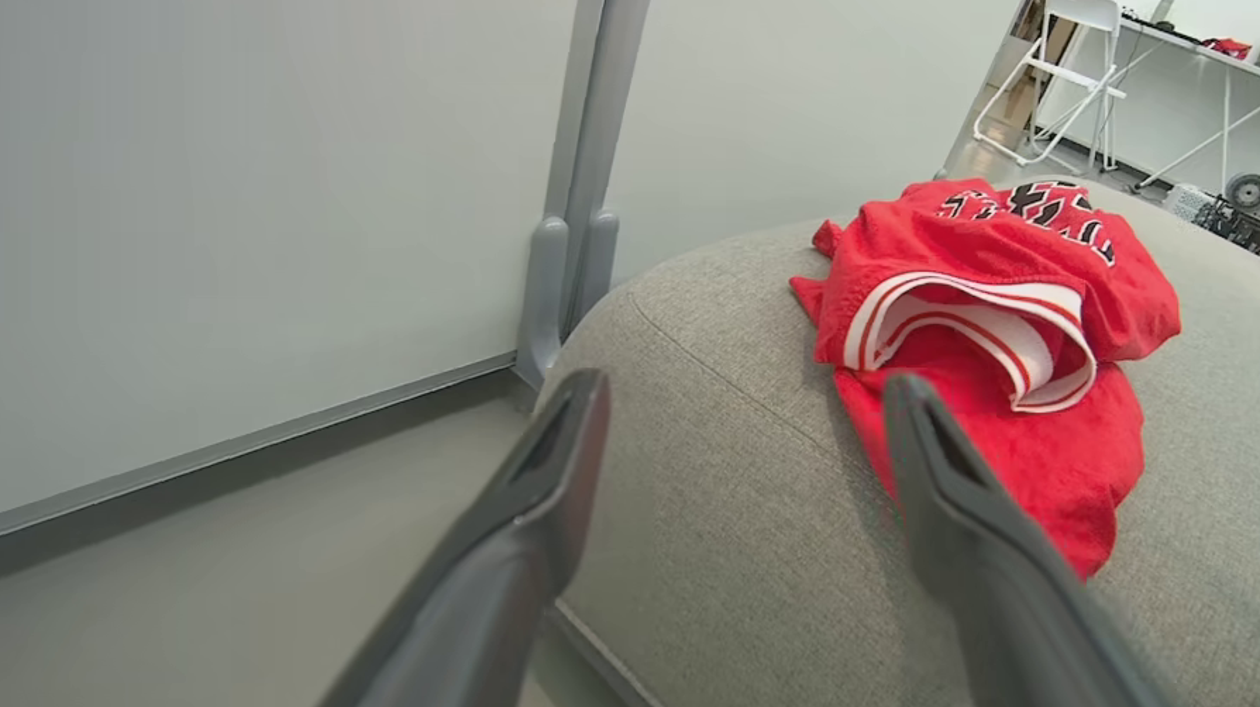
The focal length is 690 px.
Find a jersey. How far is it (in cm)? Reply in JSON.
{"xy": [991, 292], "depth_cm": 31.4}
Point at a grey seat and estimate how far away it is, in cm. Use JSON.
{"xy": [754, 616], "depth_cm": 35.2}
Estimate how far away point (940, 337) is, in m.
0.341
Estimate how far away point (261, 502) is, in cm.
58.8
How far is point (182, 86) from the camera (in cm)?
39.3
